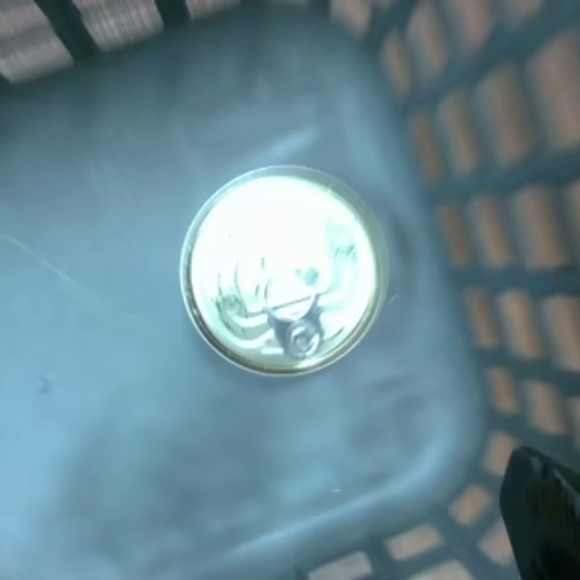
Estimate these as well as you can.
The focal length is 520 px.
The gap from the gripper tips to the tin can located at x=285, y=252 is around 0.107 m.
